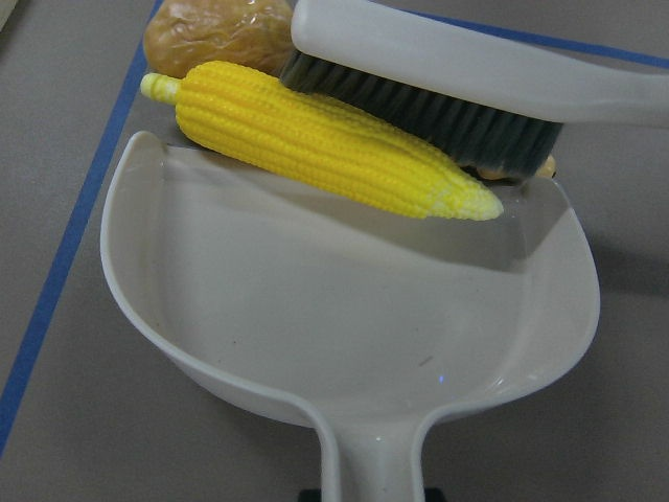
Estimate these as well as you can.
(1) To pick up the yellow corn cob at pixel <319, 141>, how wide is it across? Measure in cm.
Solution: 4.3 centimetres.
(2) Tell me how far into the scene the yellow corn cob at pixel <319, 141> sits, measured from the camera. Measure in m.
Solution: 0.240 metres.
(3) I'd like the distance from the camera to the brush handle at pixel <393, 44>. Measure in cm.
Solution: 20.2 centimetres.
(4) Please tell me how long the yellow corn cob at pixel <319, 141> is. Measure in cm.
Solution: 20.2 centimetres.
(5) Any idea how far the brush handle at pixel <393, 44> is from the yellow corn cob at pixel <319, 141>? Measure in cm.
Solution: 5.9 centimetres.
